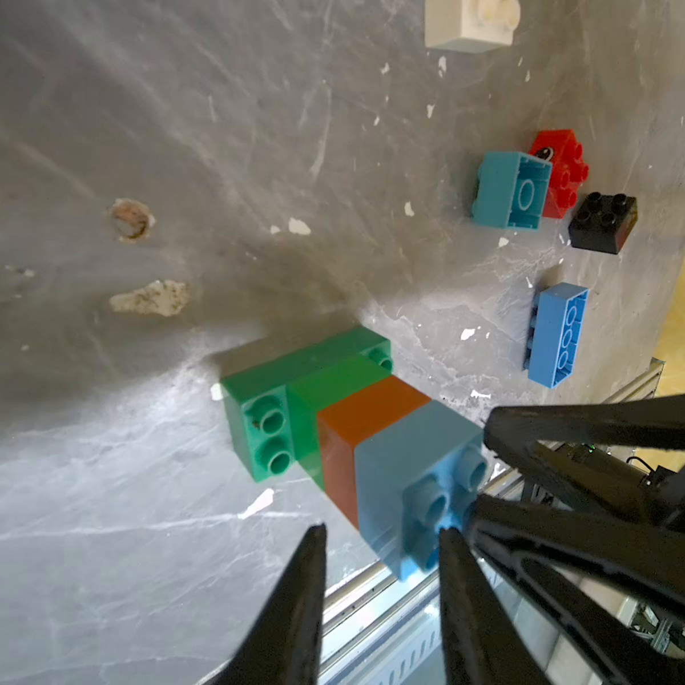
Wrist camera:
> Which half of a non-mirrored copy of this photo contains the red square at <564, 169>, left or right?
right
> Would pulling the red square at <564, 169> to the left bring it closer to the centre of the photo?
yes
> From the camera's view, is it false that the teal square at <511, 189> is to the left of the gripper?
yes
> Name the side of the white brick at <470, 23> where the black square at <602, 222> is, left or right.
right
